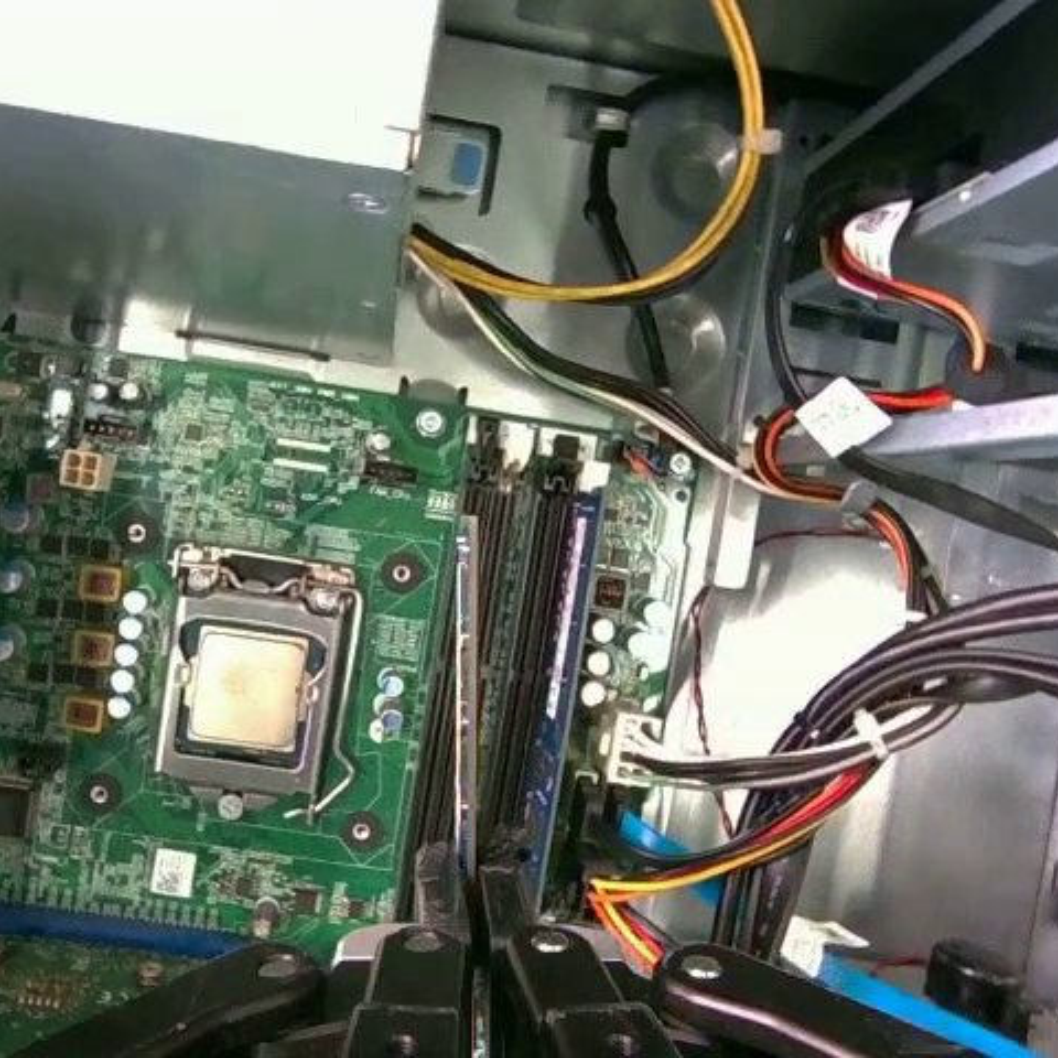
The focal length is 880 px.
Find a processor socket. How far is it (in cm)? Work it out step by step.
Pixel: (265, 622)
Edge pixels: (240, 792), (270, 556)
Span in the image = √((270 - 240)² + (792 - 556)²) = 238 px
Actual span ≈ 6.7 cm
Depth = focal length · actual span / span in the image = 880 · 6.7 / 238 = 24.8 cm
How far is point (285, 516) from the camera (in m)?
0.247
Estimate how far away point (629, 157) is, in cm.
25.9
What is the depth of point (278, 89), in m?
0.104
